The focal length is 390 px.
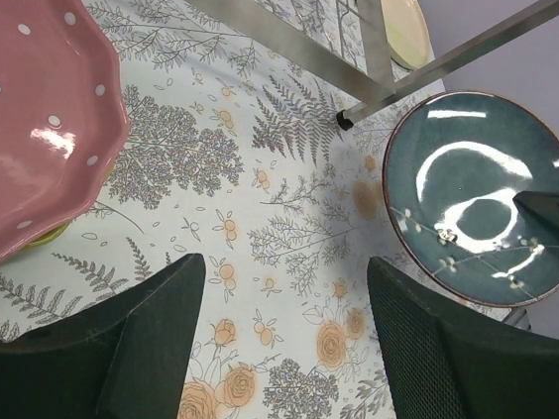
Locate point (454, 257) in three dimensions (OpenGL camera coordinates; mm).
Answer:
(160, -43, -349)

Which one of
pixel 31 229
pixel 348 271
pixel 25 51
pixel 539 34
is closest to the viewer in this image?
pixel 31 229

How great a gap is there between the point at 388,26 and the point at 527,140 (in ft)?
1.022

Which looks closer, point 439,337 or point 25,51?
point 439,337

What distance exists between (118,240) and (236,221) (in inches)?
3.74

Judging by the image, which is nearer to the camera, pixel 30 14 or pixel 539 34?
pixel 30 14

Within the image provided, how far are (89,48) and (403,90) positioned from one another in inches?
11.43

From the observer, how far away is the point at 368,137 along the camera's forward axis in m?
0.487

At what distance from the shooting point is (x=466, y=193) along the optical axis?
0.377 meters

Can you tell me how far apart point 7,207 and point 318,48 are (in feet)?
0.812

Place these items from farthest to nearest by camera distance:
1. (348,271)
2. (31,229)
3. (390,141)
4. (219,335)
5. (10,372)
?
(348,271)
(390,141)
(219,335)
(31,229)
(10,372)

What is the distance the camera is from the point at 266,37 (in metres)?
0.306

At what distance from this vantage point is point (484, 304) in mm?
324

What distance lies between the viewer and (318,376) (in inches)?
12.90

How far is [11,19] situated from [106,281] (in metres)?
0.151

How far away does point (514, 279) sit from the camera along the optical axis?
346mm

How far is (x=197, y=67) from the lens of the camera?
1.072 ft

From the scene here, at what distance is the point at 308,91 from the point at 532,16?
209 mm

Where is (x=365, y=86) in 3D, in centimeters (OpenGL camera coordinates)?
(8.3, 11.9, -37.6)

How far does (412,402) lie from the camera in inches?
3.64

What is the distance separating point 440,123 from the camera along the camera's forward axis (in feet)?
1.228

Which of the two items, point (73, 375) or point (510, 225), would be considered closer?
point (73, 375)

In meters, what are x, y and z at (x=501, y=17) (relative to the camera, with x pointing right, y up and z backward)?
(0.397, 0.344, -0.688)
